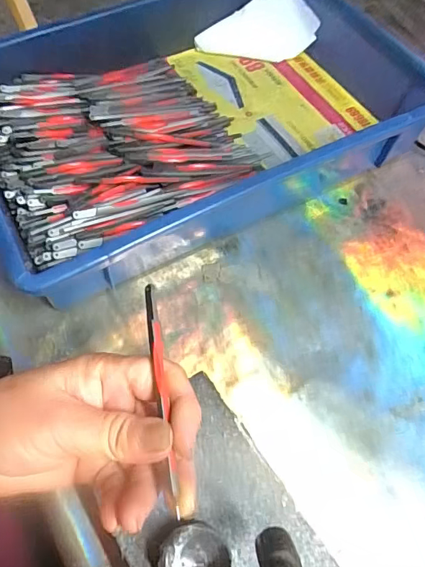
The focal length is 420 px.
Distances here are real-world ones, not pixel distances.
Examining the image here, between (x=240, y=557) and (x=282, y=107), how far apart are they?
438mm

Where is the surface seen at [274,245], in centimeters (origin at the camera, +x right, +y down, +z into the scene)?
(5.8, -3.5, 40.9)

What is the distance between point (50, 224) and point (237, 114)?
254 millimetres

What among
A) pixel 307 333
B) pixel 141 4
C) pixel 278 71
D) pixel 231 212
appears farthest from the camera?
pixel 278 71

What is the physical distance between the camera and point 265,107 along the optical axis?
1.598 feet

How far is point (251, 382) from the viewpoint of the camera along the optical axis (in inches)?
13.42

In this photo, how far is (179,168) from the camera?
0.396 meters

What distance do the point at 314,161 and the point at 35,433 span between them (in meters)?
0.296

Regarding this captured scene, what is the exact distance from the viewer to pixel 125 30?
1.551 feet

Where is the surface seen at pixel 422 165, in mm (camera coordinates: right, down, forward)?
(220, -124, 468)

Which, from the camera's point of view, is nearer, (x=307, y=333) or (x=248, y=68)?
(x=307, y=333)

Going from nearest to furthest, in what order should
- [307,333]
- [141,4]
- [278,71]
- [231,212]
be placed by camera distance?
[307,333]
[231,212]
[141,4]
[278,71]

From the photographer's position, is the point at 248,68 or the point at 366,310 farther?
the point at 248,68

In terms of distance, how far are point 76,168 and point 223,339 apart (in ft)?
0.644

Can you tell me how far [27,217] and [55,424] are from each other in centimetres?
22.1

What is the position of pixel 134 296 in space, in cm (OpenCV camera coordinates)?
(-6.9, 1.1, 37.1)

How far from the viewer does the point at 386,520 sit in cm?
30.2

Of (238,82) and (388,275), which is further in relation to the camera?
(238,82)

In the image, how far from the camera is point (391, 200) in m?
0.441

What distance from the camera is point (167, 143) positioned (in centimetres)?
40.5

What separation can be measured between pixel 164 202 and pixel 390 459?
27.1cm

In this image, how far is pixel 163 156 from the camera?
1.300 feet

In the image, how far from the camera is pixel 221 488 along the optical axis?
24.8 centimetres
